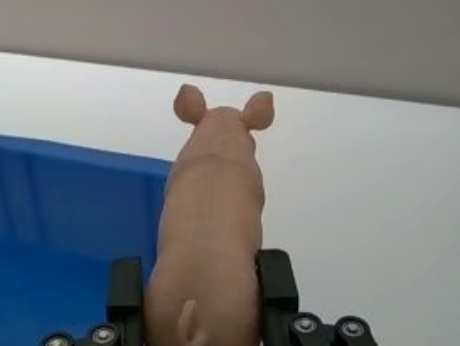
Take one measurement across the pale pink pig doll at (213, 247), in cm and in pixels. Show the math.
Actual size ≈ 2.3 cm
Edges: (159, 244), (256, 251)
Size in pixels = √((256 − 159)² + (251 − 244)²) = 97 px
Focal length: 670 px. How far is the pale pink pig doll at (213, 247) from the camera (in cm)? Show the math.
Distance from the camera = focal length × actual size ÷ size in pixels = 670 × 2.3 ÷ 97 = 15.9 cm
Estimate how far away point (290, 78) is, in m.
0.578
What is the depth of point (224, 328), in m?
0.147
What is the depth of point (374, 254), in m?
0.388
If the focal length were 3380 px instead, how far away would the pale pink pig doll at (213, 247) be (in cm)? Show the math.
Distance from the camera = focal length × actual size ÷ size in pixels = 3380 × 2.3 ÷ 97 = 80.1 cm
